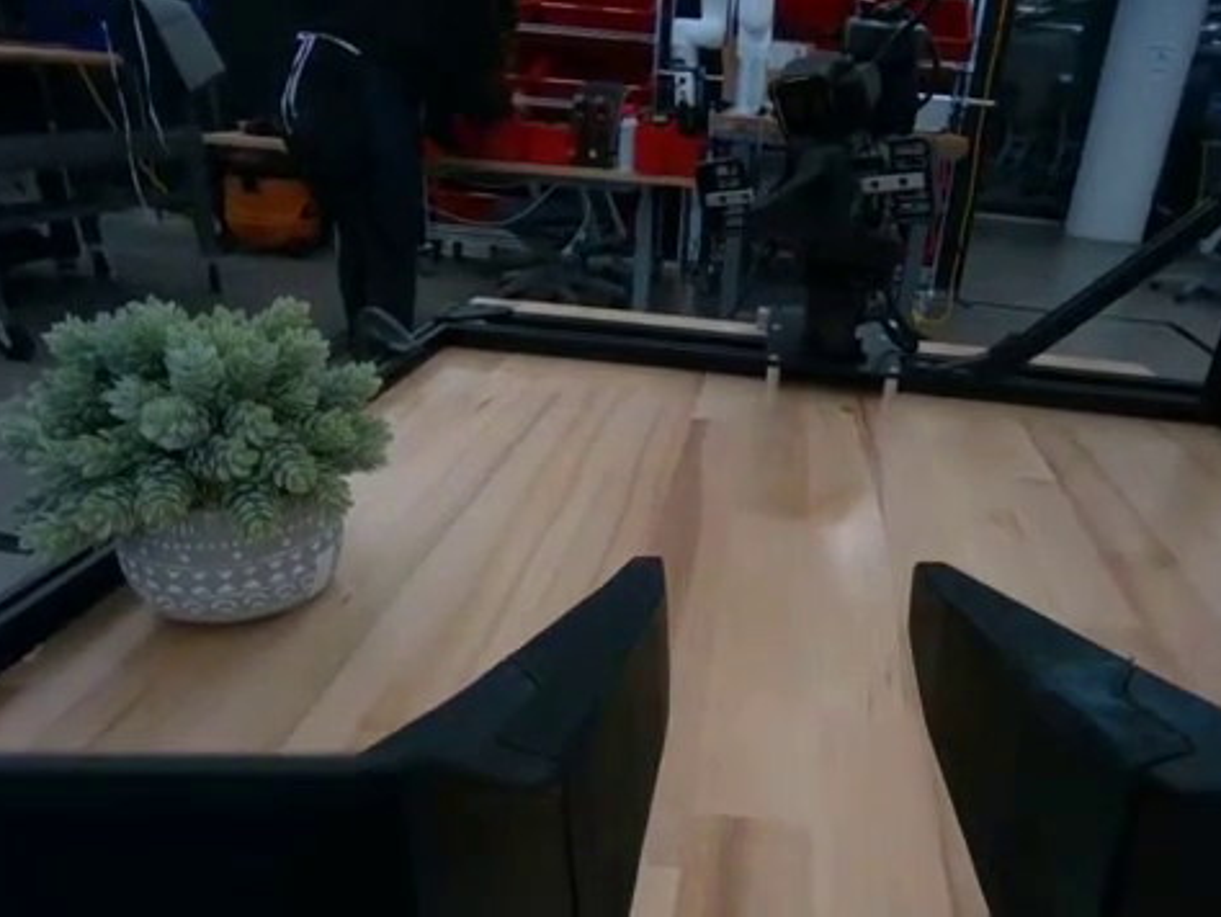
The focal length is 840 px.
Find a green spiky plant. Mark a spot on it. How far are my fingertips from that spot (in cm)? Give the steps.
Where the fingertips would meet: pixel (809, 608), depth ≈ 11.0 cm
Green spiky plant: pixel (186, 415), depth ≈ 32.5 cm
Ahead = object depth − fingertip depth = 32.5 − 11.0 = 21.5 cm
Right of the fingertips ≈ -22.5 cm
Down from the fingertips ≈ -3.7 cm
Total distance = √(ahead² + right² + down²) = √(21.5² + (-22.5)² + (-3.7)²) = 31.3 cm
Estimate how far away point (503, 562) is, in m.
0.46
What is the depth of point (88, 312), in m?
3.20
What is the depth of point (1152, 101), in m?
5.26
